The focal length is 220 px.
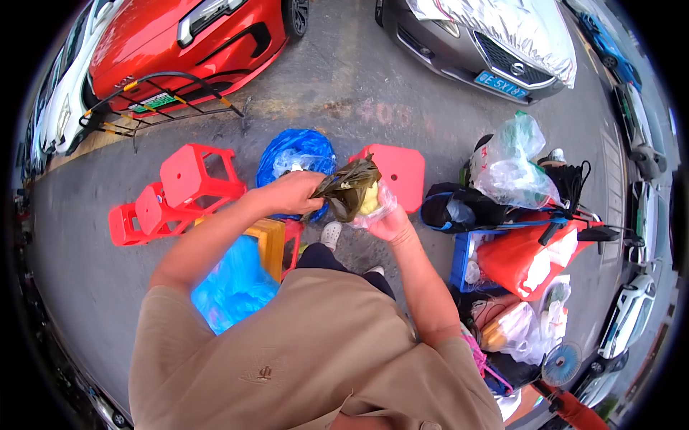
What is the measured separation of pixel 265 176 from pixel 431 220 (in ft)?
3.299

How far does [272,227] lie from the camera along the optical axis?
801 millimetres

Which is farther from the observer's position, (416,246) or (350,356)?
(416,246)

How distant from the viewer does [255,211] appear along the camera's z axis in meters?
0.363

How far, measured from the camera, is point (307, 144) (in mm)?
1301

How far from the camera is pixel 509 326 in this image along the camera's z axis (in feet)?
2.545

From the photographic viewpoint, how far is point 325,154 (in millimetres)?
1305

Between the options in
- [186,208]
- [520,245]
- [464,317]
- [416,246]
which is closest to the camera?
[416,246]

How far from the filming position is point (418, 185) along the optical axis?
1.004 meters

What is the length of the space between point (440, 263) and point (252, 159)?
1566mm

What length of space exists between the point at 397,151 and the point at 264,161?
80.1 cm

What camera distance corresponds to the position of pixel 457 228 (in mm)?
956

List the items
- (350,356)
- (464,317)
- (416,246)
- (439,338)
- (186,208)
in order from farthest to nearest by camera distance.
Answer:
(186,208), (464,317), (416,246), (439,338), (350,356)

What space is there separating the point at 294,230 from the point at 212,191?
21.88 inches

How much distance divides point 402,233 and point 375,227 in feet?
0.199

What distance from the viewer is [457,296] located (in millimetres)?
1193

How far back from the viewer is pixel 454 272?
1.213m

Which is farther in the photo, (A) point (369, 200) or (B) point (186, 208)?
(B) point (186, 208)

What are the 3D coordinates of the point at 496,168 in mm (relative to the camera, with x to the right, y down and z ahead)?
(521, -185, 640)

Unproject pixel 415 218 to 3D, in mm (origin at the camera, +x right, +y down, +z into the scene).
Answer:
(454, -18, 1453)

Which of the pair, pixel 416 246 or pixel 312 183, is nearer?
pixel 312 183

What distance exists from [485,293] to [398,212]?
2.847 feet

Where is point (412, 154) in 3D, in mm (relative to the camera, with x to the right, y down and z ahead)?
(303, -315, 983)
